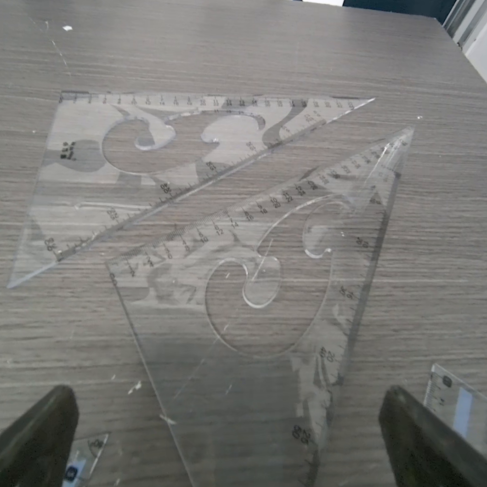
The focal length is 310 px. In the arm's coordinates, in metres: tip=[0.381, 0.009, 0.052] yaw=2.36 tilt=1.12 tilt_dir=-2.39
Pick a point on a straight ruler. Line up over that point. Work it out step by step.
Straight ruler: at (456, 404)
Where the gripper would land: (232, 419)
Gap right in the picture ≈ 0.100 m
Gap up in the picture ≈ 0.007 m
Picture right, in the arm's axes = (cos(yaw), sin(yaw)) = (cos(2.36), sin(2.36)) = (-0.710, 0.704)
Picture up, in the arm's axes = (-sin(yaw), cos(yaw)) = (-0.704, -0.710)
Move = gap right * picture right + gap up * picture up = 0.100 * (-0.710, 0.704) + 0.007 * (-0.704, -0.710) = (-0.076, 0.065) m
New position = tip + move = (0.381, 0.009) + (-0.076, 0.065) = (0.305, 0.074) m
Length of the move = sqrt((-0.076)^2 + 0.065^2) = 0.100 m
Lined up to begin with (within 0.02 m)? 0.100 >= 0.02, so no
